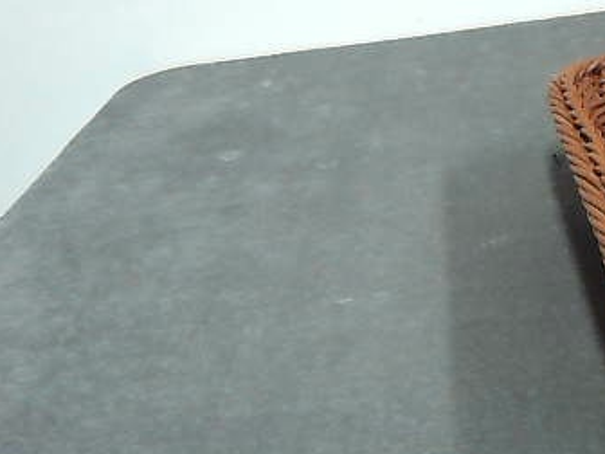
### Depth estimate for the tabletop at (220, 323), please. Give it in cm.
37.6 centimeters.

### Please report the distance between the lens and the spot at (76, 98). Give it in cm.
76.7 centimeters.

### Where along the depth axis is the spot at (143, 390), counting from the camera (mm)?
345 millimeters.

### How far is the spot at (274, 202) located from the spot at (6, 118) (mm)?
403 millimeters.

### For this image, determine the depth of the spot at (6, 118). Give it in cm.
78.4 centimeters.

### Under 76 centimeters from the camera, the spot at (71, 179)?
Yes.

